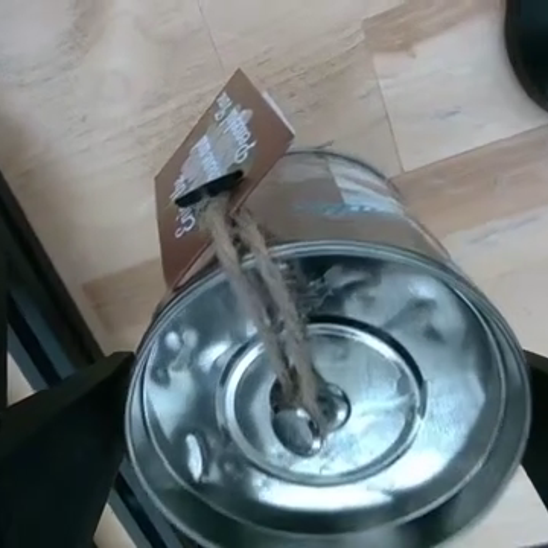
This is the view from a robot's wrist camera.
How much do the fingers need to go left or right to get in line with the brown paper tag at column 239, row 137 in cm? Leave out the unit. Count right as positive. Answer: -1.5
Looking at this photo, what's the depth of the brown paper tag at column 239, row 137 in cm? Leave out the unit. Answer: 9.6
In the wrist camera image, does the gripper need to move up or down to point straight at the brown paper tag at column 239, row 137? Answer: up
